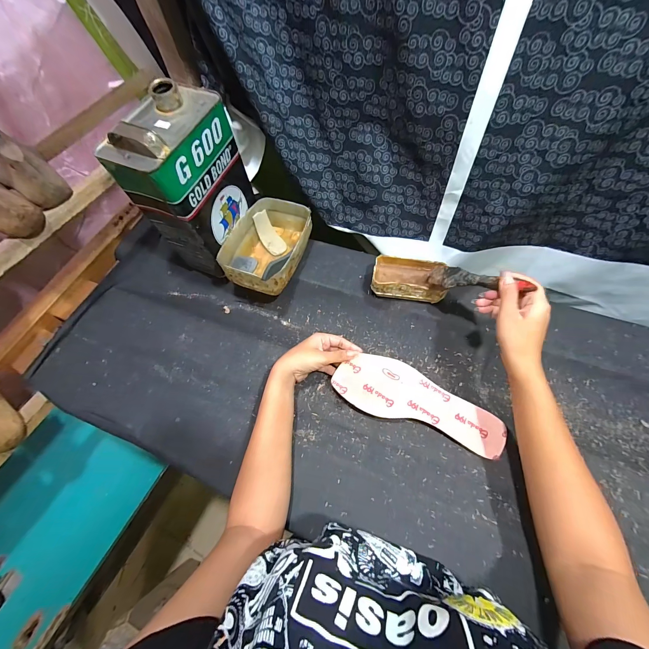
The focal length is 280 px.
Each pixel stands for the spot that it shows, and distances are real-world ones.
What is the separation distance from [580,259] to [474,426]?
47.8cm

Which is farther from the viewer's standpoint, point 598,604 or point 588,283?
point 588,283

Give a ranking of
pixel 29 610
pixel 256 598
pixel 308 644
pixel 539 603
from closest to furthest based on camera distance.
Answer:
pixel 308 644 → pixel 256 598 → pixel 539 603 → pixel 29 610

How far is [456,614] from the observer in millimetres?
204

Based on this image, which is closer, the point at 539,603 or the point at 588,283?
the point at 539,603

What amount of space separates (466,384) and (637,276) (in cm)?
49.2

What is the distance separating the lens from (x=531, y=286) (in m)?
0.346

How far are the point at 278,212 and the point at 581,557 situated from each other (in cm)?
62.8

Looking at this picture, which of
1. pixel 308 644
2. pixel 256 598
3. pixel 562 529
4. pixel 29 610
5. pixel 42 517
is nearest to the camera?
pixel 308 644

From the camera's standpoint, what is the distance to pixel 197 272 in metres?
0.603

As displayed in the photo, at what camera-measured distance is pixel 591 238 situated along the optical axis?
1.790ft

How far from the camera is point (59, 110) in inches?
27.94

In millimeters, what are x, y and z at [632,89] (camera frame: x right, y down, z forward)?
(388, -297, 359)

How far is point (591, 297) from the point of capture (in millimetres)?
673

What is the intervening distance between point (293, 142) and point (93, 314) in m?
0.498

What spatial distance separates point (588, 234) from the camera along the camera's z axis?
0.542 meters

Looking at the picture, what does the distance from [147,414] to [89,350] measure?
0.172m

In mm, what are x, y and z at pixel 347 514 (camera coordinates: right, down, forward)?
(30, 245, 367)

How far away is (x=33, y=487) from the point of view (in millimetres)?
631

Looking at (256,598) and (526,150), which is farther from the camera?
(526,150)

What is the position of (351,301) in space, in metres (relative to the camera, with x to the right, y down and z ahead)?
(0.051, -0.042, 0.526)

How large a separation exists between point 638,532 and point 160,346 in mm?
711

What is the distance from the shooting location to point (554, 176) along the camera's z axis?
45.3 centimetres
